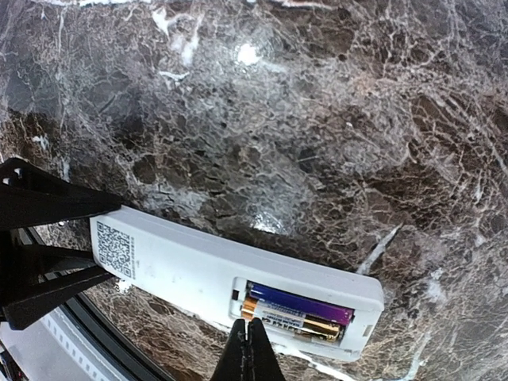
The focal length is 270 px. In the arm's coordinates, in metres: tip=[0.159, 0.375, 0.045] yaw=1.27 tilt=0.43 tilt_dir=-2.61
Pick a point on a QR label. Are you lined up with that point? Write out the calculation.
QR label: at (115, 244)
Going straight down, the gripper lands at: (258, 310)
Gap right in the picture ≈ -0.076 m
Gap up in the picture ≈ 0.019 m
Picture right, in the arm's axes = (cos(yaw), sin(yaw)) = (cos(1.27), sin(1.27)) = (0.296, 0.955)
Picture up, in the arm's axes = (-sin(yaw), cos(yaw)) = (-0.955, 0.296)
Move = gap right × picture right + gap up × picture up = -0.076 × (0.296, 0.955) + 0.019 × (-0.955, 0.296) = (-0.041, -0.067) m
Goal = tip + move = (0.159, 0.375) + (-0.041, -0.067) = (0.118, 0.308) m
Distance to move = √((-0.041)² + (-0.067)²) = 0.079 m
Lined up (within 0.02 m)? 0.079 ≥ 0.02, so no
